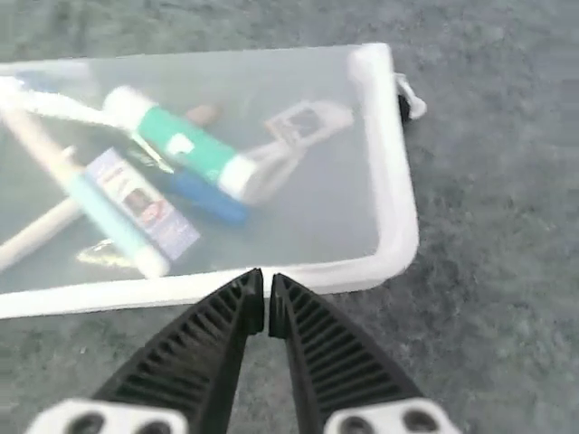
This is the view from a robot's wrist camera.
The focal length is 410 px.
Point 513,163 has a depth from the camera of 24 centimetres.
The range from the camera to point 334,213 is 22 centimetres.
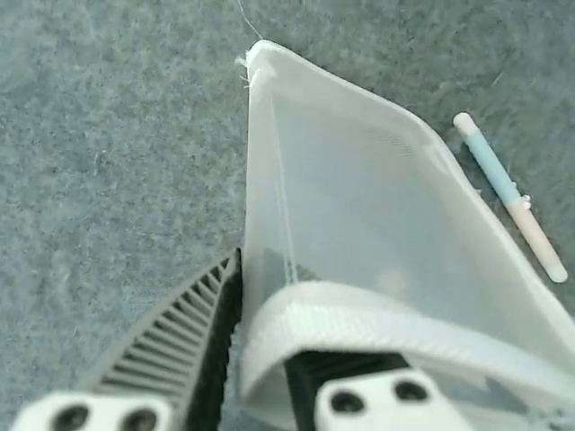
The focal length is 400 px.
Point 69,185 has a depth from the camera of 25 centimetres.
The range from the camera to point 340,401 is 7 centimetres.
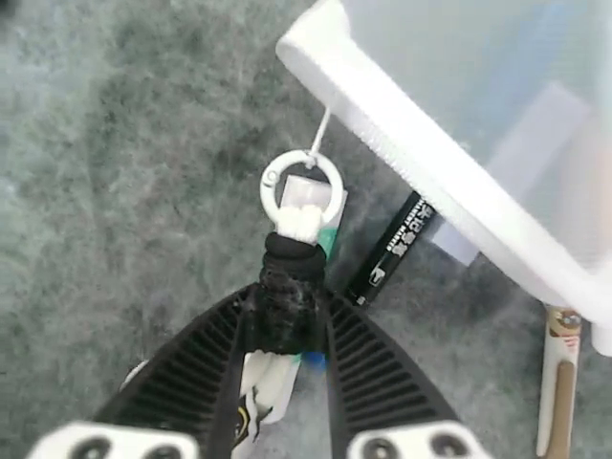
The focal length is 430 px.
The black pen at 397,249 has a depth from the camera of 14 centimetres.
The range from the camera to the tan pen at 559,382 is 16 centimetres.
